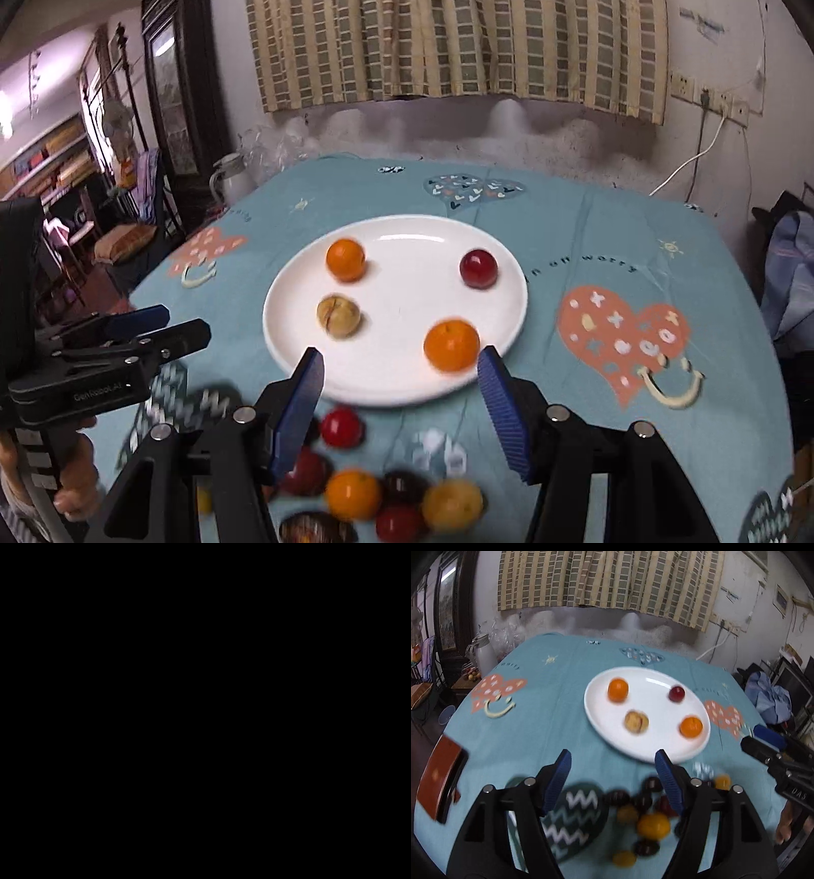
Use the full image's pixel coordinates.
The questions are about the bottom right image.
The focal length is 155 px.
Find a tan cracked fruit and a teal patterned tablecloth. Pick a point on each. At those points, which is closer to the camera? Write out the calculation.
Tan cracked fruit: at (636, 721), depth ≈ 24.6 cm
Teal patterned tablecloth: at (552, 712), depth ≈ 27.1 cm
Depths: 24.6 < 27.1
Closer: tan cracked fruit
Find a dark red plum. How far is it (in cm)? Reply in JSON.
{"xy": [676, 693], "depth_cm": 32.7}
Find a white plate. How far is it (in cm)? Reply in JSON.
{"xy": [602, 712], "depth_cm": 28.7}
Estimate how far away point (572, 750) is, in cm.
22.4
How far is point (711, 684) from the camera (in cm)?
44.0
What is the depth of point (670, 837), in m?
0.145
